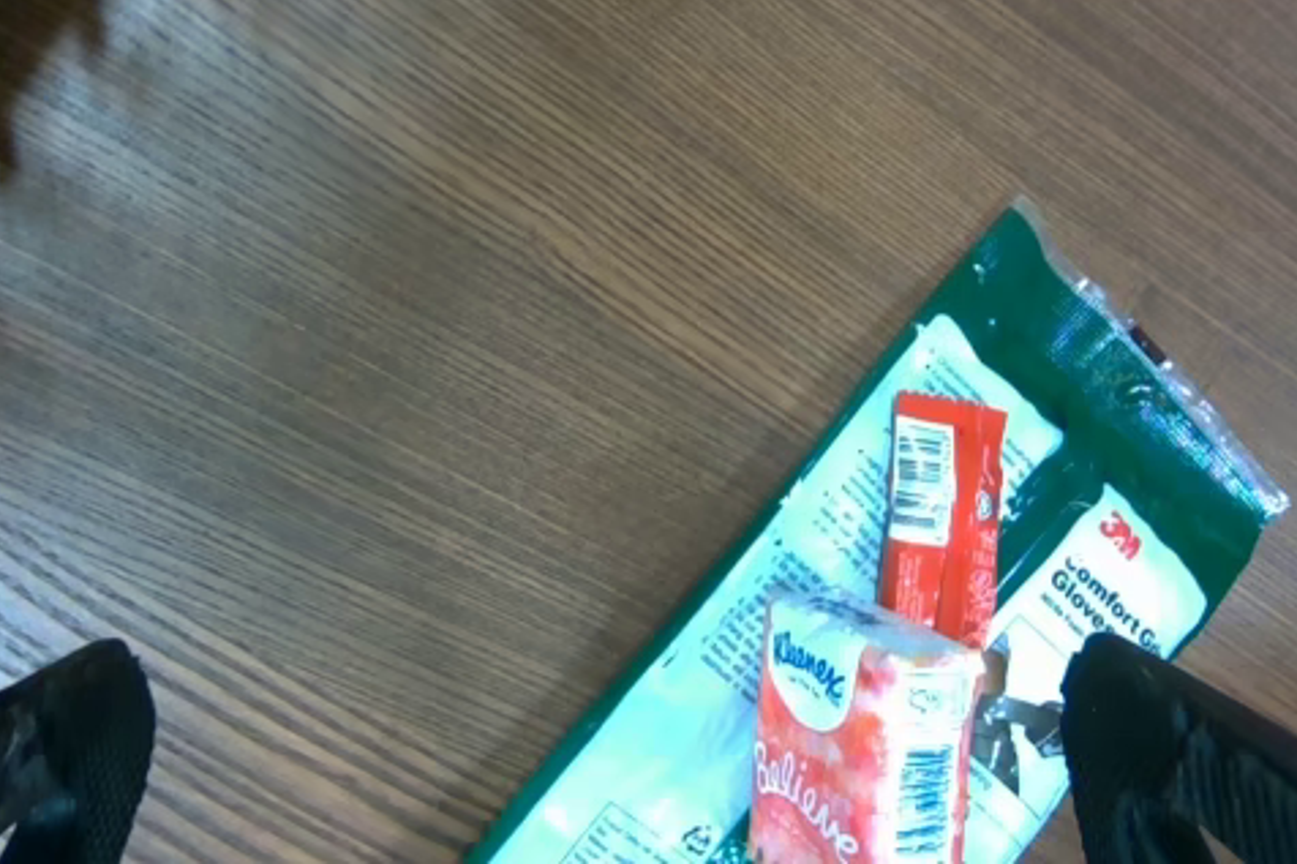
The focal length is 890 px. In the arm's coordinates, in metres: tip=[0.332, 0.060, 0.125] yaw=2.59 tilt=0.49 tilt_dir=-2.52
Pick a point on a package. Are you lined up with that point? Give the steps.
Package: at (867, 677)
Going straight down, the gripper lands at: (504, 498)
Offset right in the image ≈ 0.072 m
Offset up in the image ≈ -0.032 m
Image right, in the arm's axes = (cos(yaw), sin(yaw)) = (cos(2.59), sin(2.59)) = (-0.852, 0.524)
Image up, in the arm's axes = (-sin(yaw), cos(yaw)) = (-0.524, -0.852)
Move = offset right × image right + offset up × image up = 0.072 × (-0.852, 0.524) + (-0.032) × (-0.524, -0.852) = (-0.045, 0.065) m
Goal = tip + move = (0.332, 0.060) + (-0.045, 0.065) = (0.287, 0.125) m
Distance to move = √((-0.045)² + 0.065²) = 0.079 m
Lined up (within 0.02 m)? 0.079 ≥ 0.02, so no
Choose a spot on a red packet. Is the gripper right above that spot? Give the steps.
Red packet: at (946, 470)
Going straight down, the gripper lands at: (504, 498)
Offset right in the image ≈ 0.112 m
Offset up in the image ≈ 0.008 m
Image right, in the arm's axes = (cos(yaw), sin(yaw)) = (cos(2.59), sin(2.59)) = (-0.852, 0.524)
Image up, in the arm's axes = (-sin(yaw), cos(yaw)) = (-0.524, -0.852)
Move = offset right × image right + offset up × image up = 0.112 × (-0.852, 0.524) + 0.008 × (-0.524, -0.852) = (-0.100, 0.052) m
Goal = tip + move = (0.332, 0.060) + (-0.100, 0.052) = (0.232, 0.112) m
Distance to move = √((-0.100)² + 0.052²) = 0.113 m
Lined up (within 0.02 m)? 0.113 ≥ 0.02, so no
